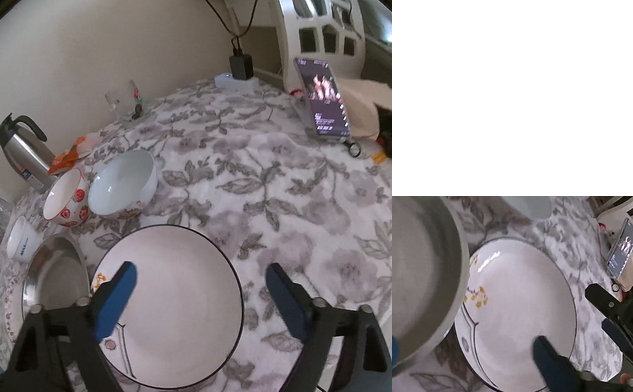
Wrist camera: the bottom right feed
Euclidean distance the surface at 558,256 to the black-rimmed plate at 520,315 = 147 mm
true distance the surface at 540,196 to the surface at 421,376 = 296 mm
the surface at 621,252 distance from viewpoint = 435 mm
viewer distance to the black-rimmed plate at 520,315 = 234 mm
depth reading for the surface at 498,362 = 200 mm
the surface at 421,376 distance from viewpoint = 149 mm
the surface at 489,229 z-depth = 242 mm
